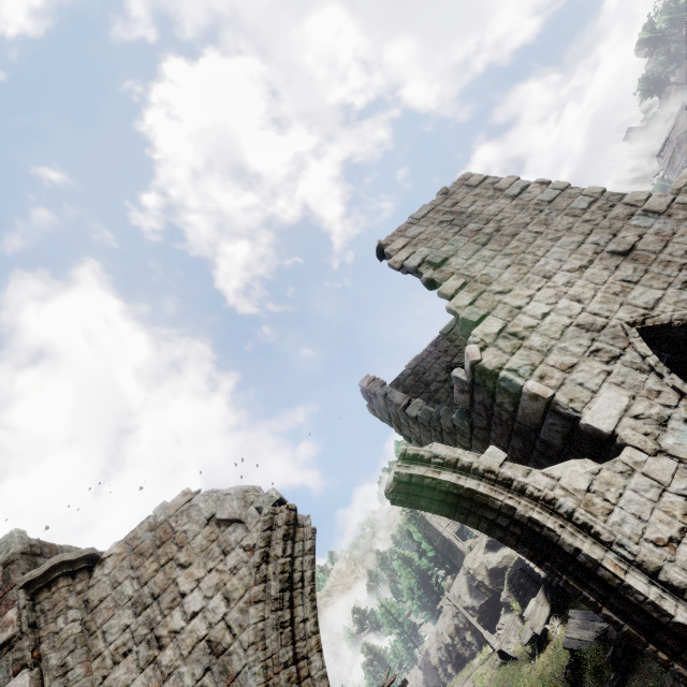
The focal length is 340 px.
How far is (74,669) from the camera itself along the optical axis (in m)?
4.26

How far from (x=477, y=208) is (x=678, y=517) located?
7462 mm

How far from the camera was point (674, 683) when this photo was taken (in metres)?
8.92

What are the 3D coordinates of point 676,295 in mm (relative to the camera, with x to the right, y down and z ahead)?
(5576, -799, 5746)

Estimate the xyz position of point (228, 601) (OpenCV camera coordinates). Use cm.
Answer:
(-150, 336, 448)

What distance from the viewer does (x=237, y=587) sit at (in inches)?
179

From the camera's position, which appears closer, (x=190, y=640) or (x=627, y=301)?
(x=190, y=640)

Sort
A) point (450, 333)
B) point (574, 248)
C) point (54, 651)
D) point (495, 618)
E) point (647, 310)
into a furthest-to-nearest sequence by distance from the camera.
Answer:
point (495, 618)
point (450, 333)
point (574, 248)
point (647, 310)
point (54, 651)

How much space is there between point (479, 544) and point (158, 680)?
35.5 m

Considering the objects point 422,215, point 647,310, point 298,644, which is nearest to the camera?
point 298,644

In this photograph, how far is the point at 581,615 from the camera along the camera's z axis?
14.0 meters

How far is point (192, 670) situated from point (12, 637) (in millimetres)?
2496

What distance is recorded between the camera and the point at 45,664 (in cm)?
430

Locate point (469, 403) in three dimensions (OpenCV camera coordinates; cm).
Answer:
(251, 119, 685)

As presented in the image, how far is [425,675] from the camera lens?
45938 millimetres

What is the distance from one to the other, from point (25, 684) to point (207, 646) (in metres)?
2.09

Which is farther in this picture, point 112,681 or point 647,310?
point 647,310

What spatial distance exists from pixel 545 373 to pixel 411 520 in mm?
53546

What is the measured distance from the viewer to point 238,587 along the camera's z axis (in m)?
4.55

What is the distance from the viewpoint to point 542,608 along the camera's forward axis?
18625 mm

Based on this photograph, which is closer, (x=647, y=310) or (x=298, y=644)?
(x=298, y=644)

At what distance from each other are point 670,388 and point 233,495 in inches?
257

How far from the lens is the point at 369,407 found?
12273 mm
